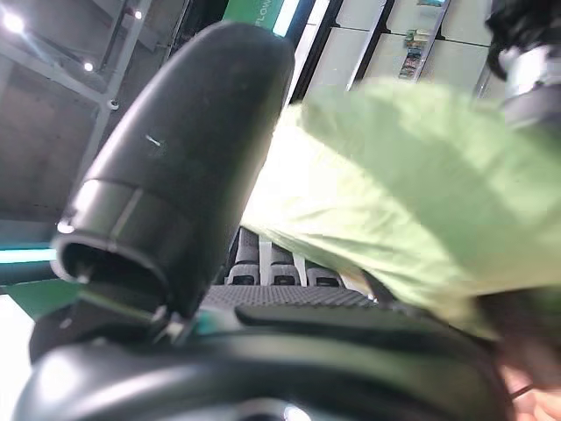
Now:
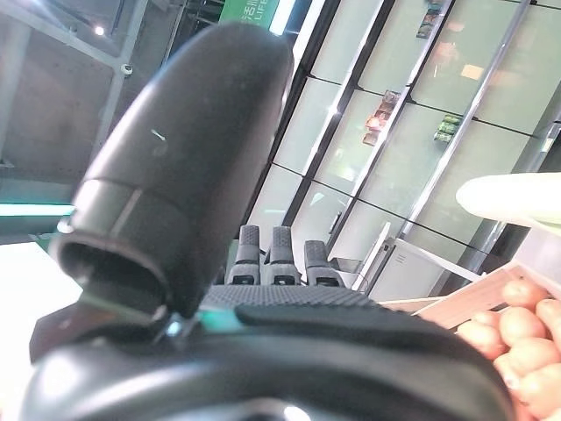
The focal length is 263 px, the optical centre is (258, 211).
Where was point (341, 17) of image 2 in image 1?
[326, 59]
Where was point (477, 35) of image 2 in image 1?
[455, 76]
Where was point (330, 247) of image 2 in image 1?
hidden
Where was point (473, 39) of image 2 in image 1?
[452, 80]
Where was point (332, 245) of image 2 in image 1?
hidden
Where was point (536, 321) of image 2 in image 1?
out of view
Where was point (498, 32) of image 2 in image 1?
[474, 74]
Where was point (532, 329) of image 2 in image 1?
out of view
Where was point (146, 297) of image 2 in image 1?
on the gripper
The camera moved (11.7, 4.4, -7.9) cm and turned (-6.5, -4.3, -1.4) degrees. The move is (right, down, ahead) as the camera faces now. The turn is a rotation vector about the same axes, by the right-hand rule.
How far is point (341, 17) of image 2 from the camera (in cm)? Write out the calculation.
Match in image 1: (326, 59)
Lens distortion: small
With the camera's turn undone = (326, 59) rotated by (6.5, 4.3, 1.4) degrees = (358, 14)
Disparity in x = 358 - 341 = 17 px
Pixels from centre = 358 - 258 = 100 px
Depth = (focal length * move right - pixels from centre * move ahead) / disparity = (263 * 11.7 - 100 * (-7.9)) / 17 = (3077.1 - (-790)) / 17 = 3867.1 / 17 = 227.5 cm
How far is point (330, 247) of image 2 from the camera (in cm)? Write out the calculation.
Match in image 1: hidden, so can't triangulate
Depth by eye ~ 215.3 cm
